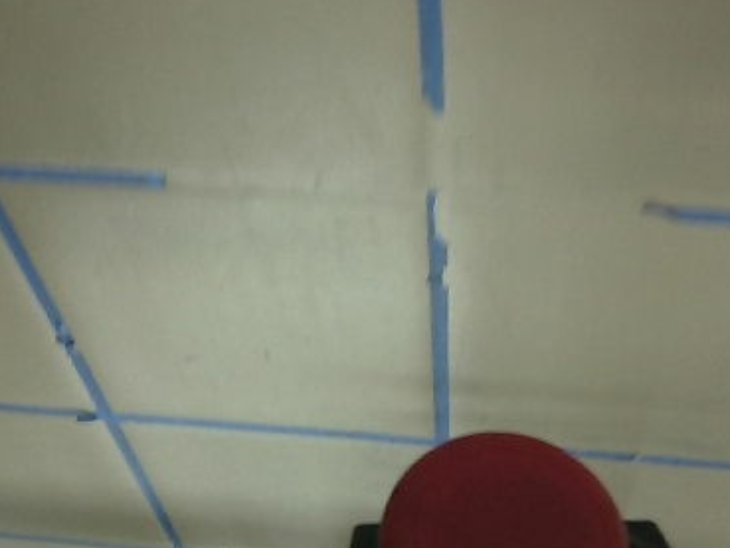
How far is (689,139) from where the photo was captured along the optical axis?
1.319 feet

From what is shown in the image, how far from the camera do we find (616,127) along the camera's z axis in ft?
1.326

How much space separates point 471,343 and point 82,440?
341 mm

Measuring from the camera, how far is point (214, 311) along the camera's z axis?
565 mm

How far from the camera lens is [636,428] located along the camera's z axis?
0.595 meters

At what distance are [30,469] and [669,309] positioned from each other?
1.781ft

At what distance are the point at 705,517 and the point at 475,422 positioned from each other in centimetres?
20.5

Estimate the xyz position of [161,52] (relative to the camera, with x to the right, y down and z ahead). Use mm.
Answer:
(-91, -99, 414)

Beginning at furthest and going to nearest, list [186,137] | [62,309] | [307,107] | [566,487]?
[62,309] → [186,137] → [307,107] → [566,487]

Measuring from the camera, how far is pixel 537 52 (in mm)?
380

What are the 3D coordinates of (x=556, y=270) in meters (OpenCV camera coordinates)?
(0.103, -0.002, 0.486)

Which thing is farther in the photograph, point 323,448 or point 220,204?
point 323,448

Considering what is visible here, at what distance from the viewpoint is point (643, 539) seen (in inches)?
5.76

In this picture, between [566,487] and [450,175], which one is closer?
[566,487]

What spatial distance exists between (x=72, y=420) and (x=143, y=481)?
0.312ft

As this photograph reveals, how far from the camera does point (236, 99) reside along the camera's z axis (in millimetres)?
429

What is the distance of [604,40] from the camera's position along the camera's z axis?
370mm

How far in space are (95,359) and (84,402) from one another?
61 mm

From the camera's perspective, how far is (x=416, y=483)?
0.457 ft

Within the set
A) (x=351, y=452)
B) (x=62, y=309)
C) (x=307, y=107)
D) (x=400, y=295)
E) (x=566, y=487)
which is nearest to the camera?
(x=566, y=487)

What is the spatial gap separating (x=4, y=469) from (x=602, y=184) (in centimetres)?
57.9

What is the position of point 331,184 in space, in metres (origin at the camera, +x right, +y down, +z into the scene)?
(-0.017, -0.045, 0.463)
